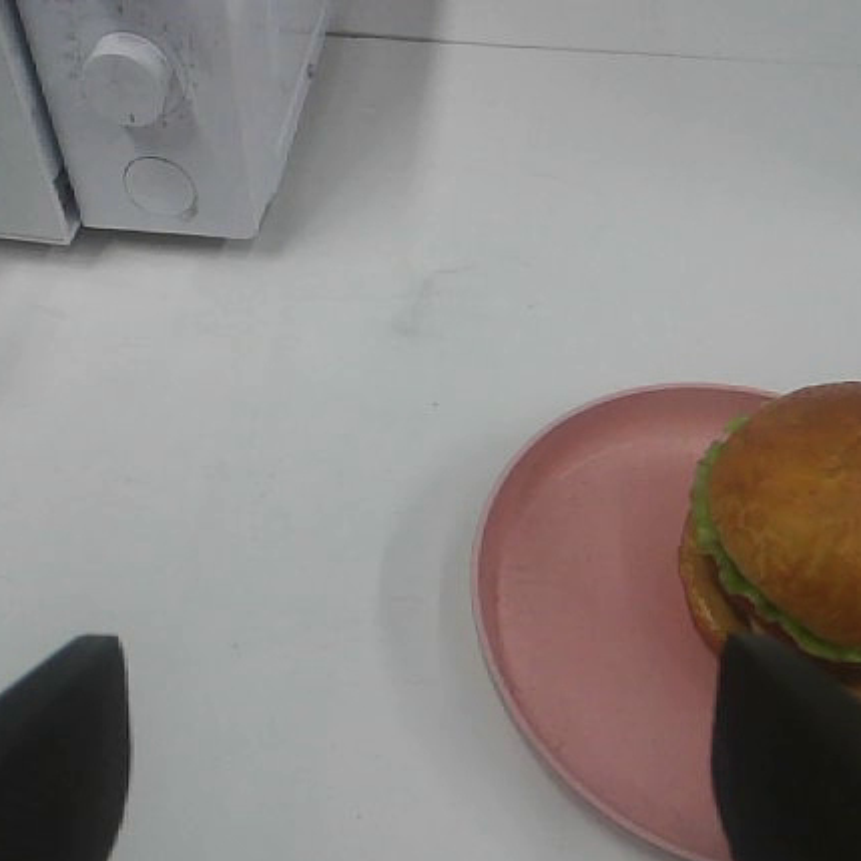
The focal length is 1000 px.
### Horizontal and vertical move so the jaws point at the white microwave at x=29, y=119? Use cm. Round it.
Left by 18 cm and up by 4 cm

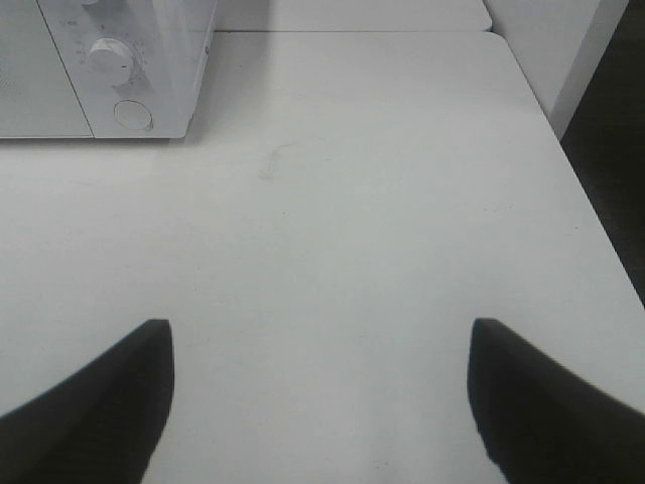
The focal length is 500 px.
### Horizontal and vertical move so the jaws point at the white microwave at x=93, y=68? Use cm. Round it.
Left by 19 cm and up by 4 cm

